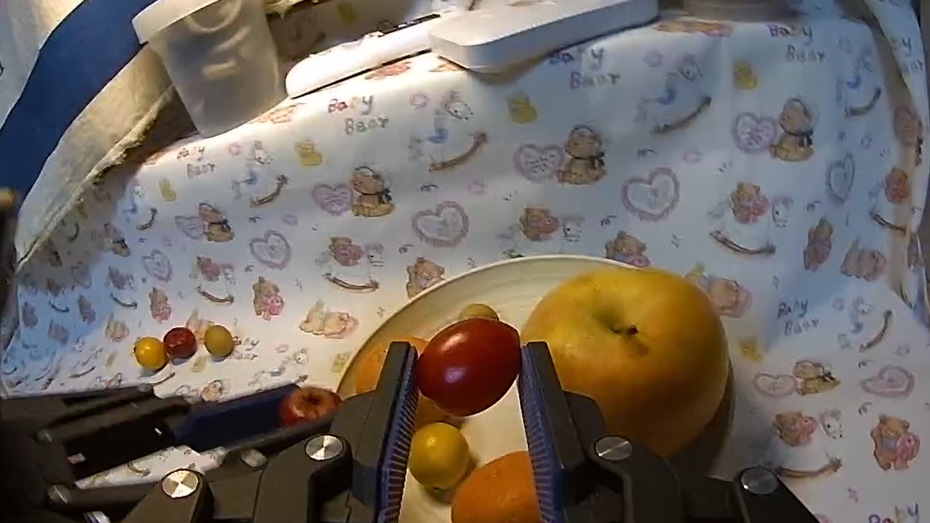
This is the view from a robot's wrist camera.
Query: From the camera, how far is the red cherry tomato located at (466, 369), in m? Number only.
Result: 0.111
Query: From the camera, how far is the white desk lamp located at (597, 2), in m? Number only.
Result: 0.242
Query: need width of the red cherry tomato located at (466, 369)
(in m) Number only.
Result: 0.022
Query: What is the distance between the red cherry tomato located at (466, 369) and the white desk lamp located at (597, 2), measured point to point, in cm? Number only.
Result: 21.9
